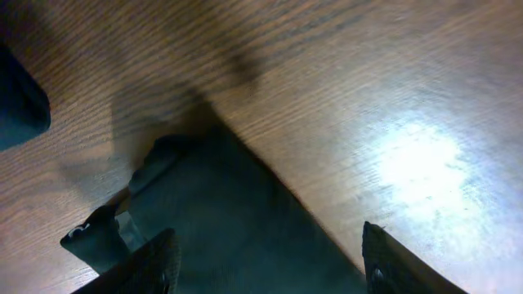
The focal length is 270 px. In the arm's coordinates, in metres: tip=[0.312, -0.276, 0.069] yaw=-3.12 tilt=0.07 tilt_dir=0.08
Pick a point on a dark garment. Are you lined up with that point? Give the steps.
Dark garment: at (24, 102)
Spot straight below the gripper: (269, 148)
Offset right in the image ≈ -0.135 m
Offset up in the image ≈ 0.031 m
Image right, in the arm's axes = (cos(yaw), sin(yaw)) = (cos(-3.12), sin(-3.12)) = (-1.000, -0.022)
Image up, in the arm's axes = (-sin(yaw), cos(yaw)) = (0.022, -1.000)
Move = offset right × image right + offset up × image up = -0.135 × (-1.000, -0.022) + 0.031 × (0.022, -1.000) = (0.136, -0.028) m
Target = tip + move = (0.312, -0.276) + (0.136, -0.028) = (0.448, -0.304) m
Length of the move = √(0.136² + (-0.028)²) = 0.139 m
Lined up (within 0.02 m)? 0.139 ≥ 0.02, so no
